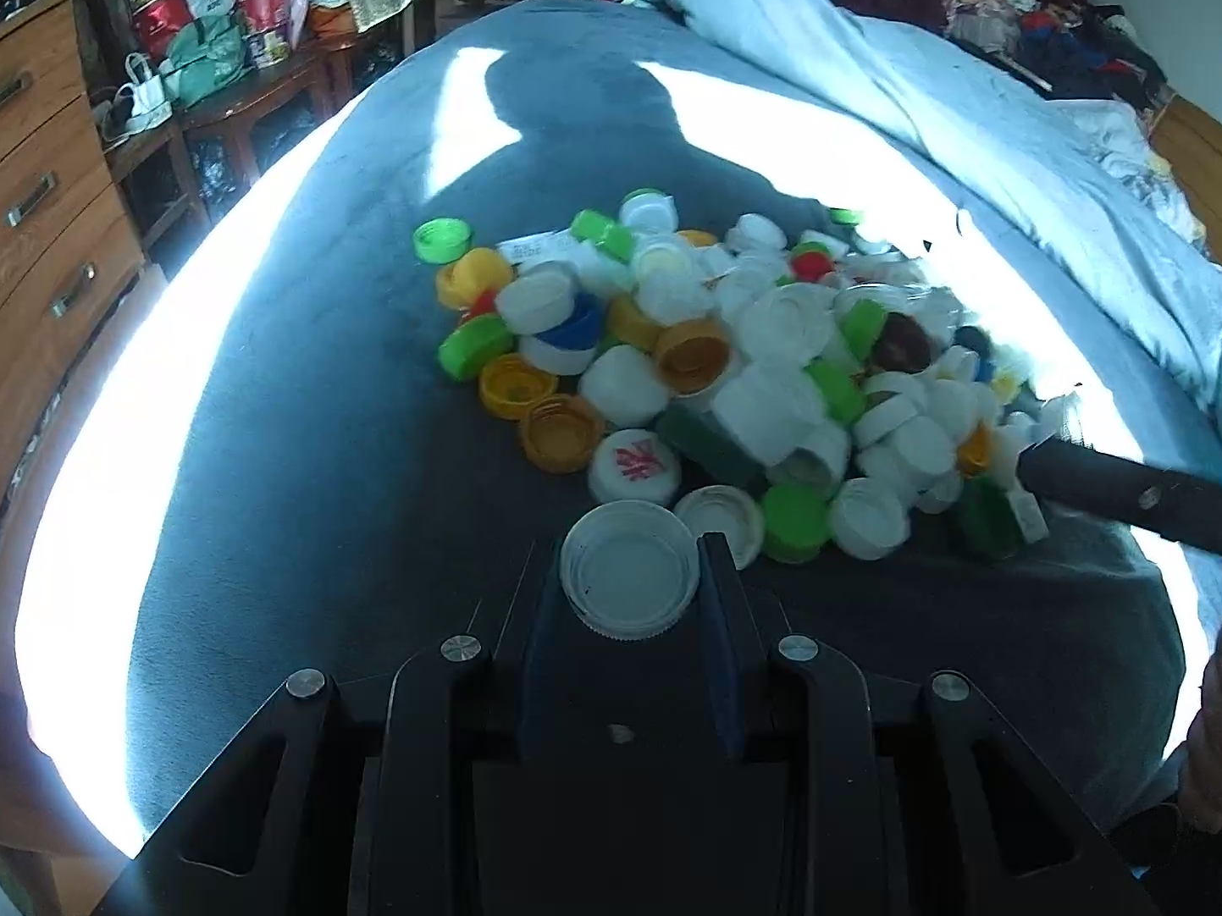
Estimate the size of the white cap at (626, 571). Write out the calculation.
Real span: about 3.2 cm
Edge pixels: (582, 621), (677, 517)
Span in the image = sqrt((677 - 582)^2 + (621 - 517)^2) = 141 px
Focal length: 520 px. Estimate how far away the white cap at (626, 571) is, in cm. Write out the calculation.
Distance = focal length * real span / span in the image = 520 * 3.2 / 141 = 11.8 cm
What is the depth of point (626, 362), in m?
0.197
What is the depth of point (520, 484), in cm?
18.2
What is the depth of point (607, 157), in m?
0.359
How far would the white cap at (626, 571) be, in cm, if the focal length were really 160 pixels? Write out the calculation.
Distance = focal length * real span / span in the image = 160 * 3.2 / 141 = 3.6 cm
